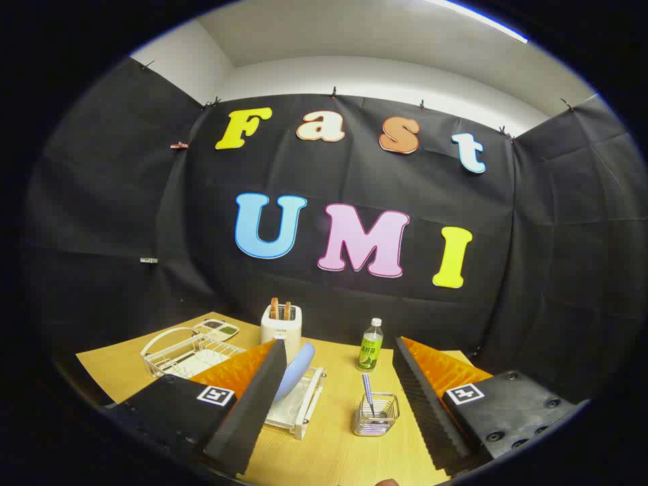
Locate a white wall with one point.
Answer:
[379,77]

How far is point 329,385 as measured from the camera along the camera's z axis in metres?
0.485

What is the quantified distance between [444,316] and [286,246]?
2.499 ft

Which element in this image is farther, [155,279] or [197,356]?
[155,279]

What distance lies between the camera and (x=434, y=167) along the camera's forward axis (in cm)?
87.1

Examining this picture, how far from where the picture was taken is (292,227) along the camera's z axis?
2.895 ft

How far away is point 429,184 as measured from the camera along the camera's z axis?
866 millimetres

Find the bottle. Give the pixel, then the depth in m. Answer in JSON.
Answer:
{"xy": [370, 345], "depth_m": 0.553}

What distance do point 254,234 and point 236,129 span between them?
667 mm

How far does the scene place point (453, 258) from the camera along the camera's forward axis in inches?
32.69

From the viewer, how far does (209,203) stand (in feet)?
3.039

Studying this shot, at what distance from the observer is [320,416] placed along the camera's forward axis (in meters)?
0.347

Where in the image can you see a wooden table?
(339, 438)

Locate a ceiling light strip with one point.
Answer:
(480, 17)

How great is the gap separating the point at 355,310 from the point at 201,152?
117.7 centimetres

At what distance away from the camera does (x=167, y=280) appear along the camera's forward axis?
2.976 ft

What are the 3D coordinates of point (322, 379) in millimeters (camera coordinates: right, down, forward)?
(-13, 384, 445)

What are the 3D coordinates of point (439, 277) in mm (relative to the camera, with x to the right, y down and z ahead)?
(485, 162, 829)

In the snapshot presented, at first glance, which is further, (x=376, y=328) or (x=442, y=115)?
(x=442, y=115)

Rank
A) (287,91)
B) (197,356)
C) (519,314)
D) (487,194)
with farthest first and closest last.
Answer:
(287,91)
(487,194)
(519,314)
(197,356)

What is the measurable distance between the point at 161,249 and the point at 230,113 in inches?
36.39
